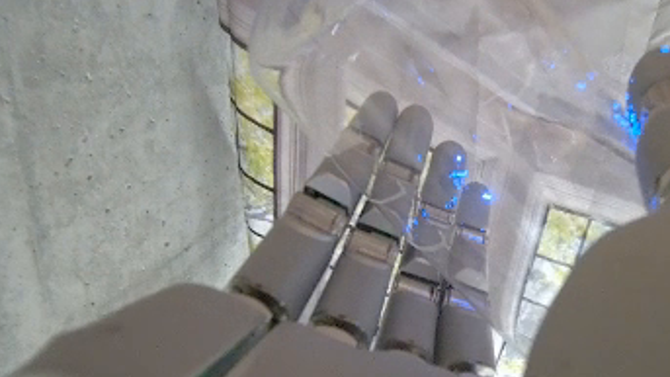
Can you estimate how far pixel (135, 141) is from pixel (628, 53)? I need it in m. Number only. 0.585
Camera-wise, pixel (628, 53) or pixel (178, 180), which is closer? pixel (628, 53)
When you look at this photo, can you tell me which of the two, pixel (135, 141) or pixel (36, 243), is positioned farther away from the camera that took it? pixel (135, 141)
